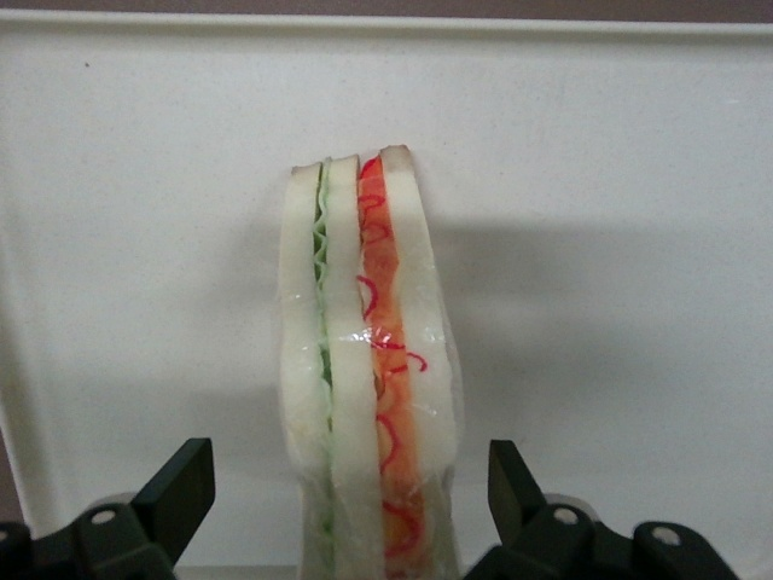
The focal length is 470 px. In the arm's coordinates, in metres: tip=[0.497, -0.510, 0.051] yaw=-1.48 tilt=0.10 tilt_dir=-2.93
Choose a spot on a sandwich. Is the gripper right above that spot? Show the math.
Sandwich: pixel (361, 361)
Where the gripper would land: (355, 446)
Gap right in the picture ≈ 0.005 m
Gap up in the picture ≈ 0.042 m
Picture right, in the arm's axes = (cos(yaw), sin(yaw)) = (cos(-1.48), sin(-1.48)) = (0.091, -0.996)
Picture up, in the arm's axes = (-sin(yaw), cos(yaw)) = (0.996, 0.091)
Move = gap right × picture right + gap up × picture up = 0.005 × (0.091, -0.996) + 0.042 × (0.996, 0.091) = (0.042, -0.001) m
Goal = tip + move = (0.497, -0.510) + (0.042, -0.001) = (0.539, -0.511) m
Length of the move = √(0.042² + (-0.001)²) = 0.042 m
Lined up (within 0.02 m)? 0.042 ≥ 0.02, so no
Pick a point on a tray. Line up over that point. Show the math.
Tray: pixel (604, 241)
Where the gripper would land: (355, 446)
Gap right in the picture ≈ 0.102 m
Gap up in the picture ≈ 0.064 m
Picture right, in the arm's axes = (cos(yaw), sin(yaw)) = (cos(-1.48), sin(-1.48)) = (0.091, -0.996)
Picture up, in the arm's axes = (-sin(yaw), cos(yaw)) = (0.996, 0.091)
Move = gap right × picture right + gap up × picture up = 0.102 × (0.091, -0.996) + 0.064 × (0.996, 0.091) = (0.073, -0.096) m
Goal = tip + move = (0.497, -0.510) + (0.073, -0.096) = (0.570, -0.606) m
Length of the move = √(0.073² + (-0.096)²) = 0.121 m
Lined up before the move (within 0.02 m)? 0.121 ≥ 0.02, so no
